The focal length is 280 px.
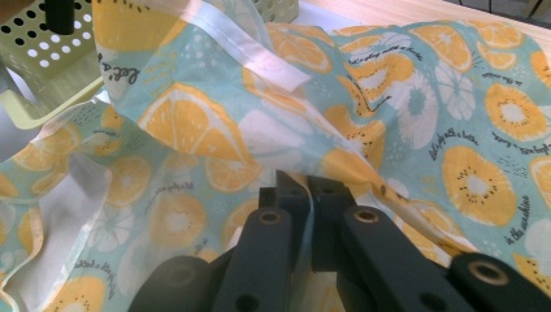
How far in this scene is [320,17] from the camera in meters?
0.322

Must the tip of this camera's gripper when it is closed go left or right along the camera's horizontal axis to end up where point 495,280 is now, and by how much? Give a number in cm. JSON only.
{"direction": "right", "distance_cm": 3.4}

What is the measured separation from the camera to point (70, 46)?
0.354m

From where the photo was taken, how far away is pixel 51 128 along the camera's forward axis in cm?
20.0

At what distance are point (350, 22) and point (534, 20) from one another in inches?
50.09

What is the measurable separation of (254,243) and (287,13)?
310 mm

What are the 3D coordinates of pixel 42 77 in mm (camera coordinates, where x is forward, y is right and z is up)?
(349, -290, 97)

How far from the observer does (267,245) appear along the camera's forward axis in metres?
0.062

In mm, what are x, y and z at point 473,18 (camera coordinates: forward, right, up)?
(302, 214, 148)

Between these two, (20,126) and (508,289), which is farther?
(20,126)

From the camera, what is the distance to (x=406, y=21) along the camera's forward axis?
1.050ft

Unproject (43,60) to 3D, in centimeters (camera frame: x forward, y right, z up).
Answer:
(34.3, -28.3, 11.6)

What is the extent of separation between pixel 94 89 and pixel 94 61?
0.197m

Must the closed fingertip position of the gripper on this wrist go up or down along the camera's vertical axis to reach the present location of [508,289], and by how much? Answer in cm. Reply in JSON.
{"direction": "down", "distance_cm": 1.8}

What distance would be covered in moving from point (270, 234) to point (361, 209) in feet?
0.087

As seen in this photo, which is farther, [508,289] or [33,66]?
[33,66]

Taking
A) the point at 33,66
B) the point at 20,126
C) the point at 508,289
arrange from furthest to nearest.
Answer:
1. the point at 33,66
2. the point at 20,126
3. the point at 508,289

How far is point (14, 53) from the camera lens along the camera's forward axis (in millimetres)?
322

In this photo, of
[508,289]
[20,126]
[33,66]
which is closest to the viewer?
[508,289]

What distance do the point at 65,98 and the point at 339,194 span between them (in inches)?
15.13

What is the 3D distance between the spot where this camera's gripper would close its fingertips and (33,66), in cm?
39.3

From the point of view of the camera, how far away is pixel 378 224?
0.071 meters

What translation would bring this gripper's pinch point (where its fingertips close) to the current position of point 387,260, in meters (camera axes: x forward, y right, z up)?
(-0.055, 0.014, -0.015)

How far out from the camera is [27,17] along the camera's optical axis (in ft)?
1.036

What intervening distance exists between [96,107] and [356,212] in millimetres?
204

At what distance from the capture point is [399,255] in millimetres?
59

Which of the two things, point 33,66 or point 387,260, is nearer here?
point 387,260
